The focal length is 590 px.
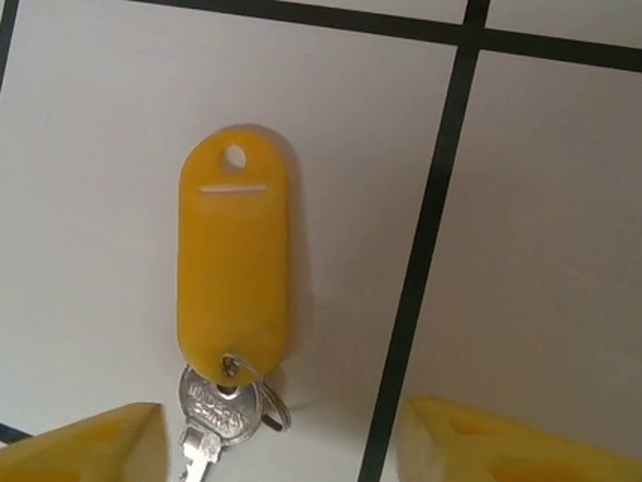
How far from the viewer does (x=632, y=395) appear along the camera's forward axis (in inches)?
4.10

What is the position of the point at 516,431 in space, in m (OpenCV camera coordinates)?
(0.025, 0.025, 0.080)

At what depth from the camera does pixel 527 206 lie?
0.350 feet

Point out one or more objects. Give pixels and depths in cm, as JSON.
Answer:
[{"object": "key", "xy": [231, 244], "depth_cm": 11.5}]

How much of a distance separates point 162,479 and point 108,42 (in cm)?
8.7

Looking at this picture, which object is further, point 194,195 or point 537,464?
point 194,195

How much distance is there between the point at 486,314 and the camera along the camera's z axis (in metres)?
0.108

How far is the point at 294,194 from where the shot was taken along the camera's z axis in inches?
4.49

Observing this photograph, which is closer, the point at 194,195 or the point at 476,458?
the point at 476,458

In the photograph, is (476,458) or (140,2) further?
(140,2)

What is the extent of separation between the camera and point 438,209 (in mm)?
109

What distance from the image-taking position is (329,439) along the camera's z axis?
0.373ft

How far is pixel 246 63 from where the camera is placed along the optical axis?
0.379ft

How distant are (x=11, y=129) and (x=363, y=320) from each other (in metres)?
0.088

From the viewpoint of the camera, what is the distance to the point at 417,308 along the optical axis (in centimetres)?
11.0

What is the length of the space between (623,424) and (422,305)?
3.8cm

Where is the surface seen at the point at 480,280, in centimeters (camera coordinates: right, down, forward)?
(2.8, 0.7, 10.8)

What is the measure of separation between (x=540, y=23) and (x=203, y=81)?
6.4cm
